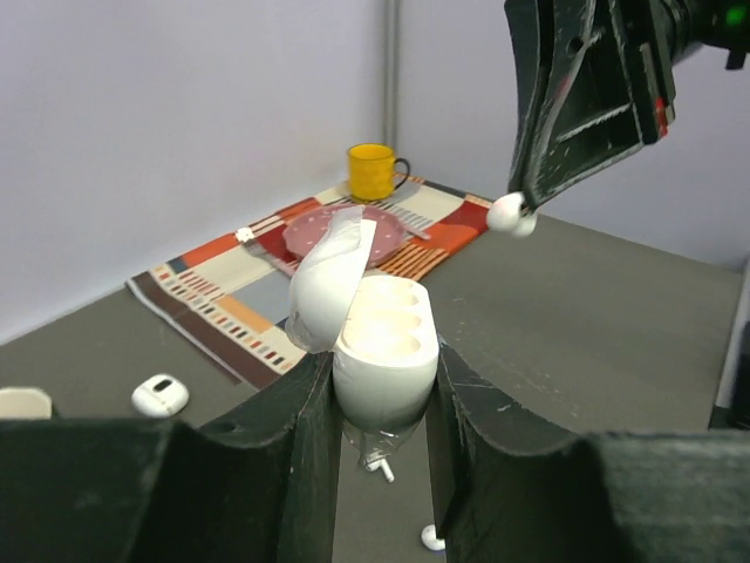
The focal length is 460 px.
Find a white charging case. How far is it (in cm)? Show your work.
Location: (373, 319)
Endpoints: (340, 256), (417, 421)
Apparent size = √((417 − 340)² + (421 − 256)²) = 182 px
Physical size ≈ 4.2 cm
Depth = focal length × physical size ÷ apparent size = 460 × 4.2 ÷ 182 = 10.6 cm
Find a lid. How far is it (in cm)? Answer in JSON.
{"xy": [329, 275], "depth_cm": 10.1}
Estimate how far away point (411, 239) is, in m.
0.760
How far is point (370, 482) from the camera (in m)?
0.414
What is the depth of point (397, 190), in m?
0.918
